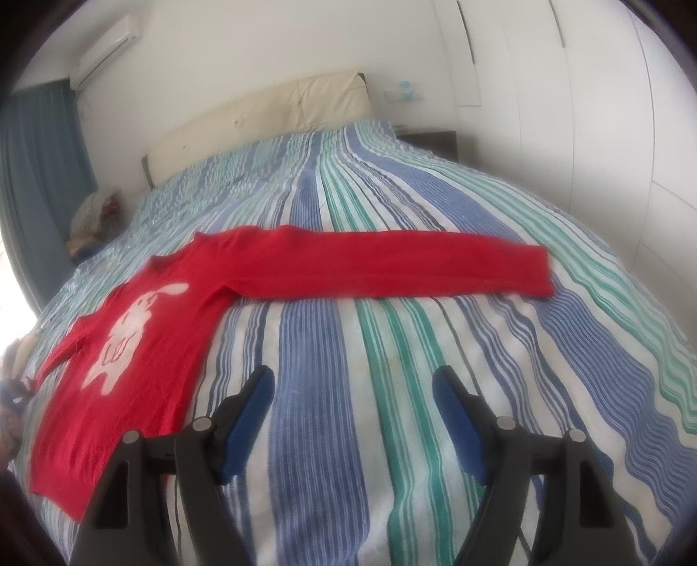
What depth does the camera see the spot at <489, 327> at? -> About 18.0cm
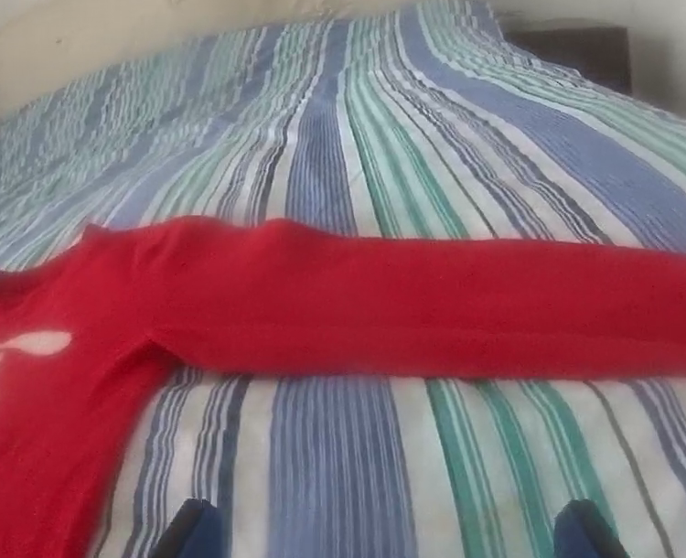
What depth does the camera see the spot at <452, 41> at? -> About 117.9cm
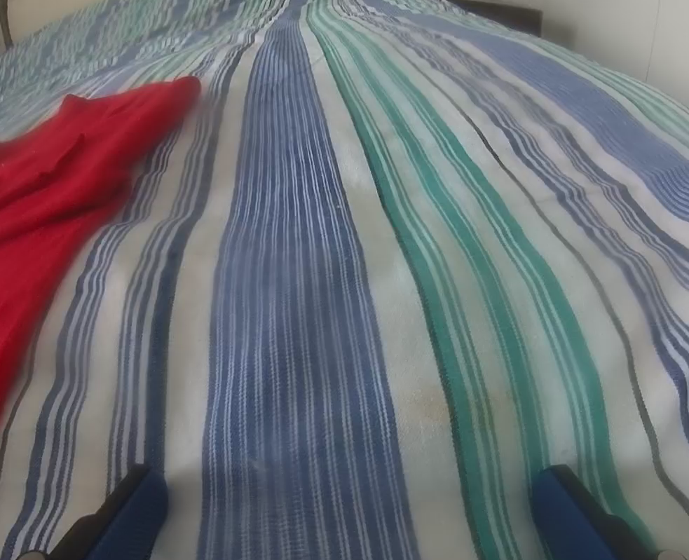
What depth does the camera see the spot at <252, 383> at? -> About 11.6cm
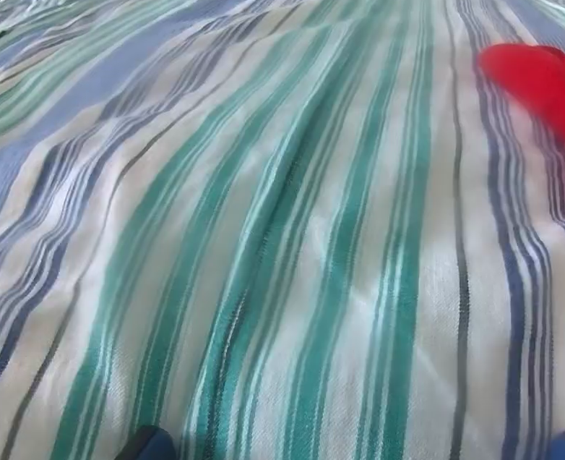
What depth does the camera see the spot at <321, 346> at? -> About 10.3cm
